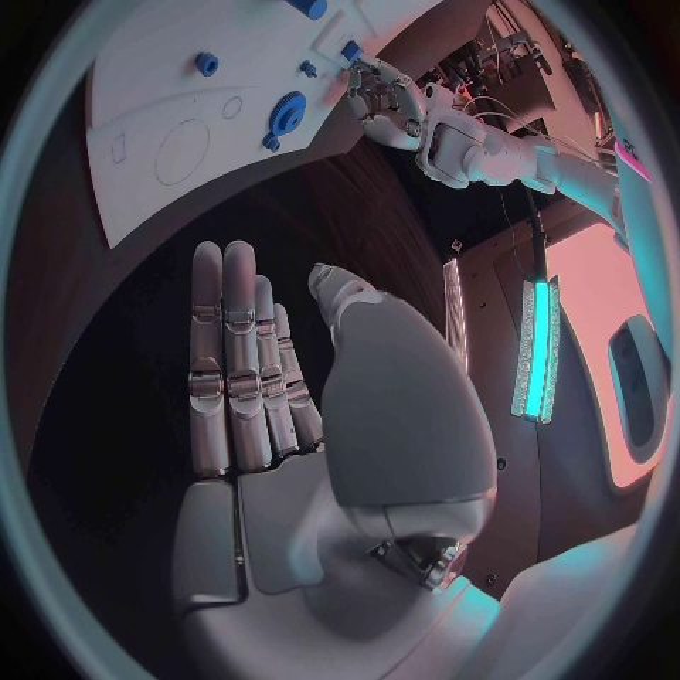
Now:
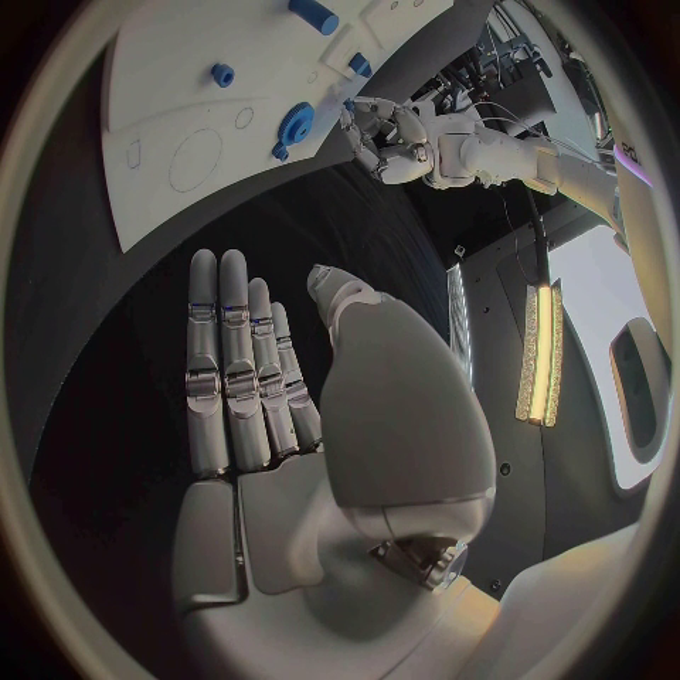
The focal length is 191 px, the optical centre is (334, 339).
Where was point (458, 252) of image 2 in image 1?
[455, 247]
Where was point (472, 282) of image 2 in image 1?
[468, 277]
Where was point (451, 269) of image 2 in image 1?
[448, 264]
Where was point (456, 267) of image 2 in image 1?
[453, 261]
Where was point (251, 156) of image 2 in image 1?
[241, 147]
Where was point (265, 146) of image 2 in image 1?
[256, 136]
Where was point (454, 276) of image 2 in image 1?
[450, 271]
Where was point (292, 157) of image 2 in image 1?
[284, 148]
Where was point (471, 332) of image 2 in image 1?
[467, 327]
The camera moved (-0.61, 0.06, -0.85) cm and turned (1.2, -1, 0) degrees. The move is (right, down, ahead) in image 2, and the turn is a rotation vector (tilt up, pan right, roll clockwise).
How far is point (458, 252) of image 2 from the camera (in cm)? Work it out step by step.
In image 1: (455, 247)
Lens distortion: too large to triangulate
Estimated depth: about 263.6 cm
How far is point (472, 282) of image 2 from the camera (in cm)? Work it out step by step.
In image 1: (468, 277)
Lens distortion: too large to triangulate
Estimated depth: about 230.1 cm
